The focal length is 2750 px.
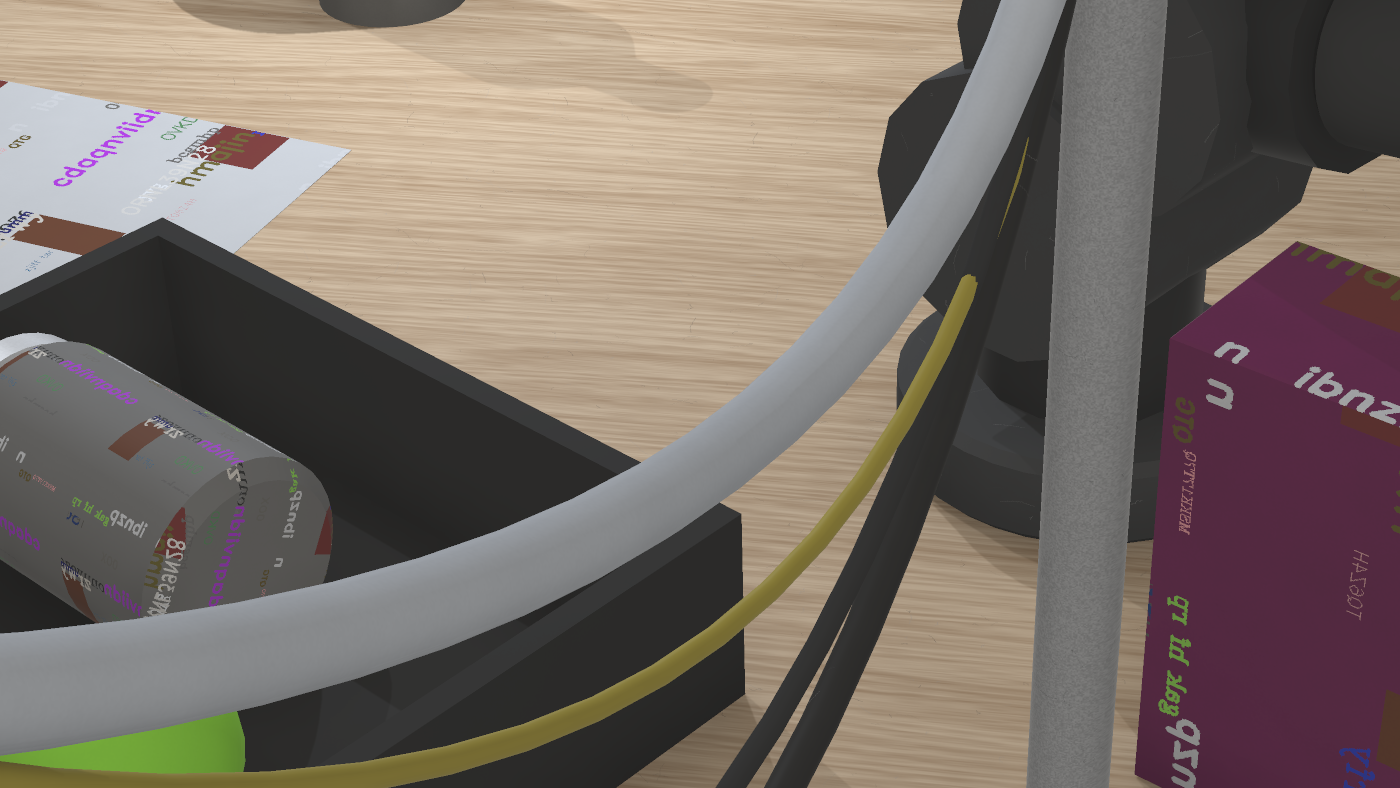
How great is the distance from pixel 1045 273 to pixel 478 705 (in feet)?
0.85

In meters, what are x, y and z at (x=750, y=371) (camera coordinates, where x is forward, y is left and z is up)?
(1.096, -0.020, 0.009)

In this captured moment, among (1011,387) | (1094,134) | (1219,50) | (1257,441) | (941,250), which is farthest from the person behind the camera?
(1011,387)

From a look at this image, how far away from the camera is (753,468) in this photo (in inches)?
17.83

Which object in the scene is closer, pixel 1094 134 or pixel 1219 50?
pixel 1094 134

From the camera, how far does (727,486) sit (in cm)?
44.4

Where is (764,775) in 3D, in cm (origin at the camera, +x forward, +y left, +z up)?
(89.3, -2.1, -12.4)

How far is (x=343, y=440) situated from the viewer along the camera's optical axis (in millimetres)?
1018

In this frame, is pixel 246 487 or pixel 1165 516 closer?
pixel 1165 516

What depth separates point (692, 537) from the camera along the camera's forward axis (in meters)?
0.88

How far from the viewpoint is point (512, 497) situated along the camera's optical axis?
95.7 centimetres

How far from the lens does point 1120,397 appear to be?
2.168 ft

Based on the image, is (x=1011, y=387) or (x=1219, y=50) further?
(x=1011, y=387)

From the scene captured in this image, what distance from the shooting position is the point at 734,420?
45.4 cm

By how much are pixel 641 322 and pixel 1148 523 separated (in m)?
0.25

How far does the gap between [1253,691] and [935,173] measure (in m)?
0.36

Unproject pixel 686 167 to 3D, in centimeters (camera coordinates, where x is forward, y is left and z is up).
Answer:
(123.9, 0.6, 10.2)

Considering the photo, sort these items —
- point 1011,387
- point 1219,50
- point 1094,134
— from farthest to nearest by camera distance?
point 1011,387 → point 1219,50 → point 1094,134

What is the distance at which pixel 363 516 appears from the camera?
1015 millimetres

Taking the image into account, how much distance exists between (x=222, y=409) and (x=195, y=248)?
0.07 m

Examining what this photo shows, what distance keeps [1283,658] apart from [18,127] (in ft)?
2.33

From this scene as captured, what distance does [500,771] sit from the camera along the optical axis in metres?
0.84

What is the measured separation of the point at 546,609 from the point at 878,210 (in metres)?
0.31
